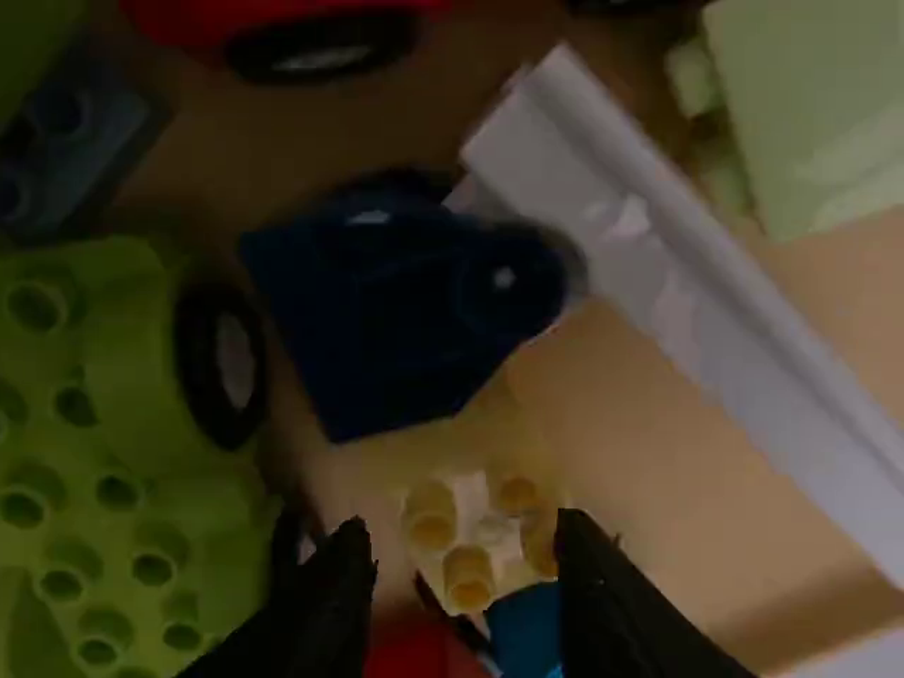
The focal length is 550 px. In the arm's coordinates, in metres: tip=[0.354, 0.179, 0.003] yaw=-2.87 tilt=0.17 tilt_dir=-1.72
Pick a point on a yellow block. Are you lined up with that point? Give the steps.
Yellow block: at (495, 534)
Going straight down, the gripper lands at: (464, 526)
Offset right in the image ≈ 0.006 m
Offset up in the image ≈ -0.003 m
Image right, in the arm's axes = (cos(yaw), sin(yaw)) = (cos(-2.87), sin(-2.87)) = (-0.963, -0.268)
Image up, in the arm's axes = (-sin(yaw), cos(yaw)) = (0.268, -0.963)
Move = offset right × image right + offset up × image up = 0.006 × (-0.963, -0.268) + (-0.003) × (0.268, -0.963) = (-0.007, 0.001) m
New position = tip + move = (0.354, 0.179) + (-0.007, 0.001) = (0.347, 0.180) m
Length of the move = √((-0.007)² + 0.001²) = 0.007 m
Lined up (within 0.02 m)? 0.007 < 0.02, so yes
